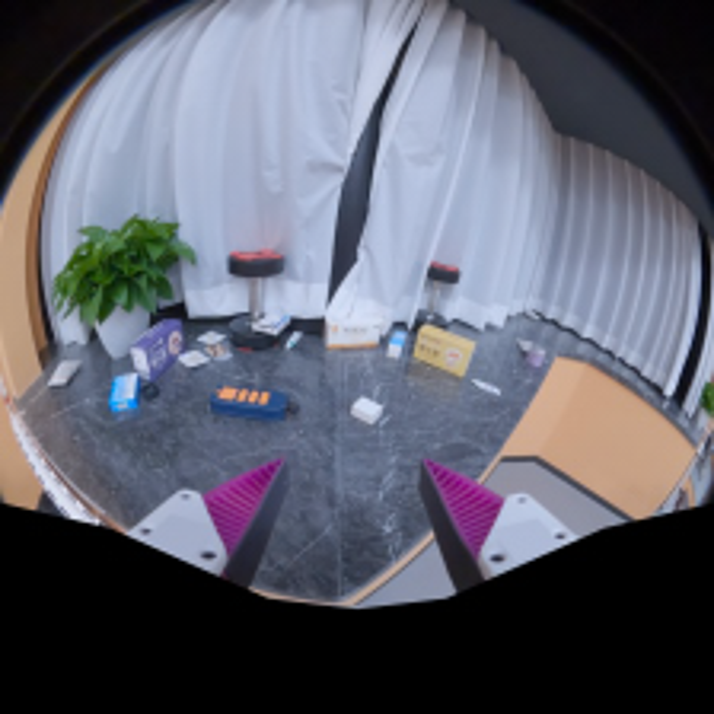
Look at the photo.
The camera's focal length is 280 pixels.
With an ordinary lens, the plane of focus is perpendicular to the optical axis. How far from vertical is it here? 29 deg
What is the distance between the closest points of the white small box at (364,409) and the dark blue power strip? 5 in
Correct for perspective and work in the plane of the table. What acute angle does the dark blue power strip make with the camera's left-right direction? 2 deg
